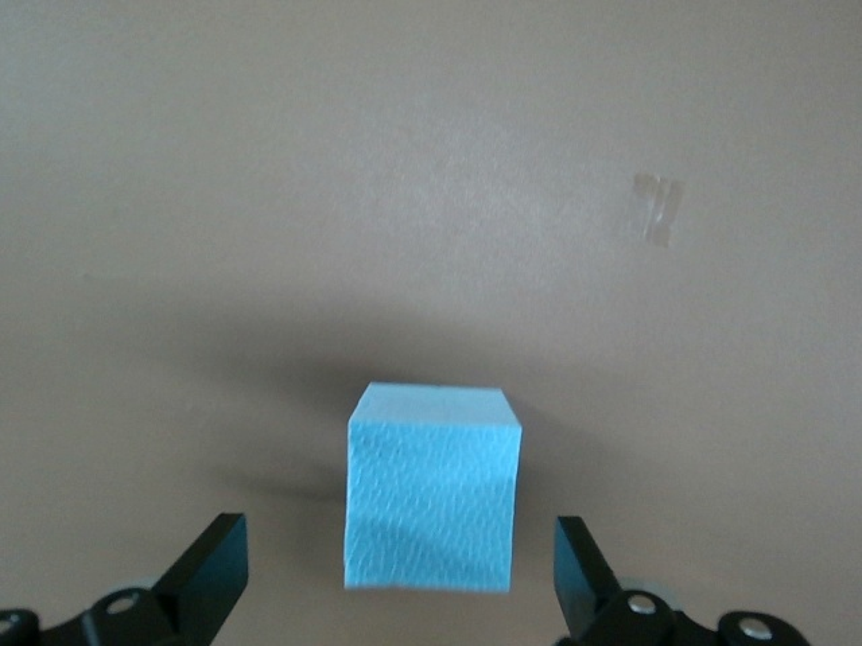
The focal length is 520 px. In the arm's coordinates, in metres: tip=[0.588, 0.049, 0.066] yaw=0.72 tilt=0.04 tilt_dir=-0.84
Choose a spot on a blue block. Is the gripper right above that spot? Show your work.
Blue block: at (433, 450)
Spot straight below the gripper: (403, 517)
Error right in the picture ≈ 0.011 m
Error up in the picture ≈ 0.023 m
Picture right, in the arm's axes = (cos(yaw), sin(yaw)) = (cos(0.72), sin(0.72)) = (0.752, 0.659)
Picture up, in the arm's axes = (-sin(yaw), cos(yaw)) = (-0.659, 0.752)
Move = error right * picture right + error up * picture up = 0.011 * (0.752, 0.659) + 0.023 * (-0.659, 0.752) = (-0.007, 0.025) m
Target = tip + move = (0.588, 0.049) + (-0.007, 0.025) = (0.581, 0.074) m
Length of the move = sqrt((-0.007)^2 + 0.025^2) = 0.026 m
Lined up (within 0.02 m)? 0.026 >= 0.02, so no
